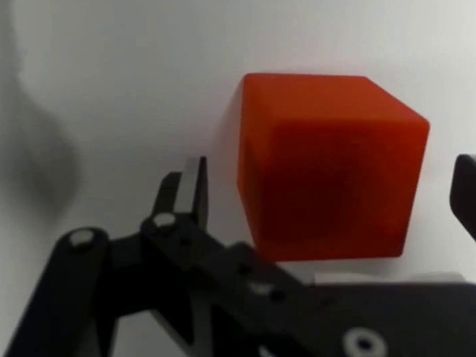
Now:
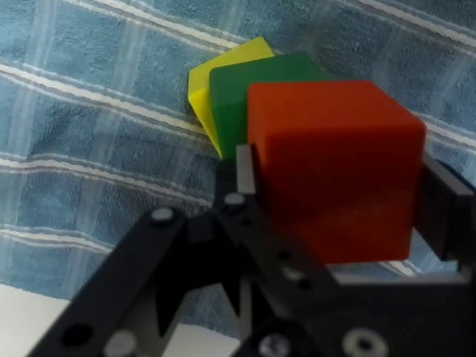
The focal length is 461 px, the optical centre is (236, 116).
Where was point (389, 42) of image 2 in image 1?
out of view
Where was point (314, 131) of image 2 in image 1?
moved
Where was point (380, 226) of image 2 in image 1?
moved
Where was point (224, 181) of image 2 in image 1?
on the gripper
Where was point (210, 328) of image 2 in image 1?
out of view
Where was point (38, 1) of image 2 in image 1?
out of view
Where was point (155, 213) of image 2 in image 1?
on the gripper
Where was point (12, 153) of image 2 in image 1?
out of view
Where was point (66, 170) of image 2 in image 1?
out of view
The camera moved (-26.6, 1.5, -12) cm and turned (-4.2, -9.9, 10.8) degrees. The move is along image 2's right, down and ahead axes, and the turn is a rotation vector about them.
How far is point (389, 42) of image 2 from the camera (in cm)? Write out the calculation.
Same point in image 1: out of view, so can't triangulate
Depth ~ 27.2 cm
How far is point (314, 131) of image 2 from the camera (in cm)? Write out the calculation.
Same point in image 1: it moved, so can't triangulate
Depth ~ 13.7 cm
